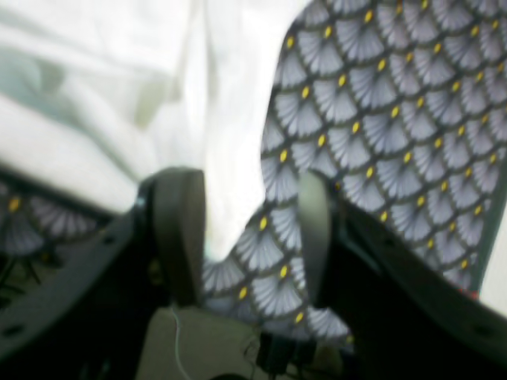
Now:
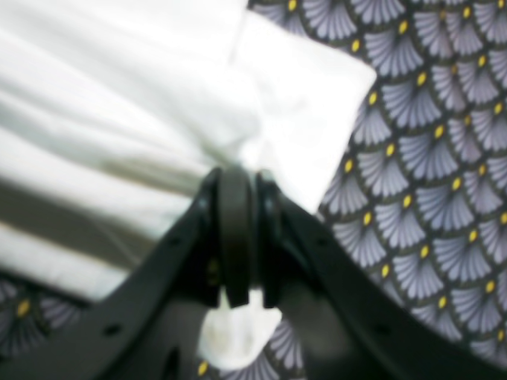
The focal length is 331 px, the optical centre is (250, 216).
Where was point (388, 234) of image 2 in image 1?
[339, 156]
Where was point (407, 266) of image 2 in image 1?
[355, 184]
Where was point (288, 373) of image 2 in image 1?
[251, 273]
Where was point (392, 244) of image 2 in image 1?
[342, 164]
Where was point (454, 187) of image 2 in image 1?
[393, 115]
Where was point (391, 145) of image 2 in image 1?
[342, 76]
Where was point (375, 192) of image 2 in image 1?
[328, 118]
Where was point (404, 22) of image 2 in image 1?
out of view
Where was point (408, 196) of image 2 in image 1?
[356, 123]
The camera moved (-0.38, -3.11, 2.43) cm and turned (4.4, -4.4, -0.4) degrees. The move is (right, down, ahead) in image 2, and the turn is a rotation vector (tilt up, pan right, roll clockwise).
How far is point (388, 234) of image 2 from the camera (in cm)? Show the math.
Same point in image 1: (339, 156)
Lens distortion: small
With the camera's turn undone = (339, 156) rotated by (-4.4, 4.4, 0.4) degrees = (366, 182)
Shift in y = 182 - 234 = -52 px
Pixels from centre = 182 - 216 = -34 px
Depth = (focal length · move down - pixels from centre · move ahead) / shift = (331 · (-3.11) - (-34) · 2.43) / (-52) = (-1029.41 - (-82.62)) / (-52) = -946.79 / (-52) = 18.2 cm
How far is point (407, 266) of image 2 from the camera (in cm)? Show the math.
Same point in image 1: (355, 184)
Lens distortion: small
With the camera's turn undone = (355, 184) rotated by (-4.4, 4.4, 0.4) degrees = (383, 210)
Shift in y = 210 - 266 = -56 px
Pixels from centre = 210 - 216 = -6 px
Depth = (focal length · move down - pixels from centre · move ahead) / shift = (331 · (-3.11) - (-6) · 2.43) / (-56) = (-1029.41 - (-14.58)) / (-56) = -1014.83 / (-56) = 18.1 cm
